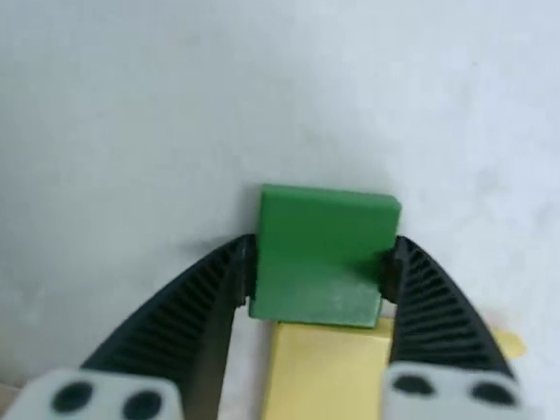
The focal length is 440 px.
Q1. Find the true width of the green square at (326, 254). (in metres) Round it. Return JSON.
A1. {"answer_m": 0.03}

